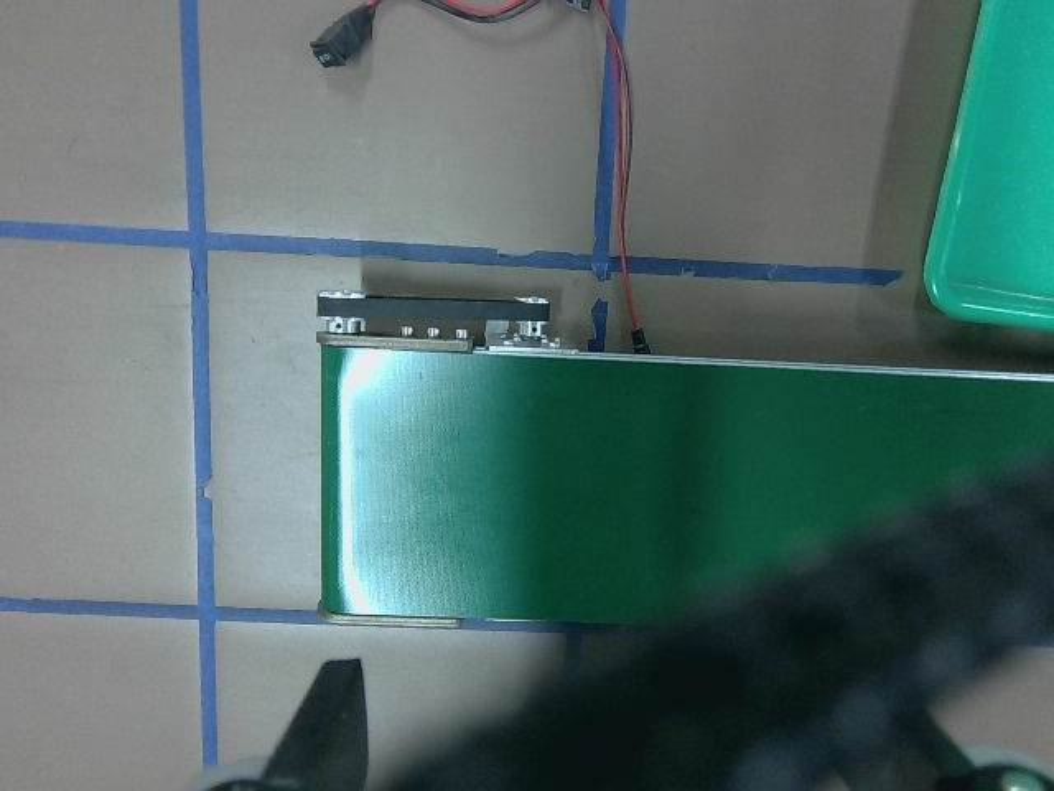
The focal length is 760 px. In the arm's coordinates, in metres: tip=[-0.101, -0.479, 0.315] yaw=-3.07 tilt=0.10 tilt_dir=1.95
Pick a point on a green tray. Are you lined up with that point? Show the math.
Green tray: at (990, 259)
Going straight down, the gripper lands at: (541, 415)
Offset right in the image: about 0.280 m
Offset up in the image: about 0.078 m
Image right, in the arm's axes = (cos(yaw), sin(yaw)) = (cos(-3.07), sin(-3.07)) = (-0.997, -0.072)
Image up, in the arm's axes = (-sin(yaw), cos(yaw)) = (0.072, -0.997)
Move = offset right * image right + offset up * image up = 0.280 * (-0.997, -0.072) + 0.078 * (0.072, -0.997) = (-0.274, -0.098) m
New position = tip + move = (-0.101, -0.479) + (-0.274, -0.098) = (-0.375, -0.577) m
Length of the move = sqrt((-0.274)^2 + (-0.098)^2) = 0.291 m
Lined up (within 0.02 m)? 0.291 >= 0.02, so no
